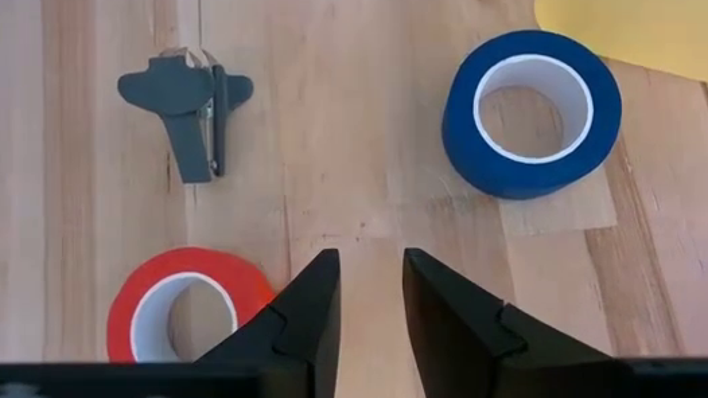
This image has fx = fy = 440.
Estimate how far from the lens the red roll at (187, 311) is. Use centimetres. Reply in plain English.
The estimated depth of the red roll at (187, 311) from the camera is 18.5cm.
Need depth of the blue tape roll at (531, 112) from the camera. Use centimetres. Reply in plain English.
Measured from the camera, the blue tape roll at (531, 112) is 18.5cm away.
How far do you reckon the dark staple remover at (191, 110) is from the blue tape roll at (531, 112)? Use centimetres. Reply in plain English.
The estimated distance from the blue tape roll at (531, 112) to the dark staple remover at (191, 110) is 13.7cm.
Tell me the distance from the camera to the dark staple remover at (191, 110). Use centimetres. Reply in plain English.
Relative to the camera, the dark staple remover at (191, 110) sits at a depth of 16.3cm.
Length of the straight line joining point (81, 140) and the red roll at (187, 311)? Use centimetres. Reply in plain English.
Between point (81, 140) and the red roll at (187, 311), the distance is 9.9cm.
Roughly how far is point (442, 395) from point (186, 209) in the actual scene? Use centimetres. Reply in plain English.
From point (442, 395) to point (186, 209) it is 14.4cm.
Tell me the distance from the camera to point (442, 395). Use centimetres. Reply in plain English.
In camera coordinates, point (442, 395) has a depth of 8.8cm.
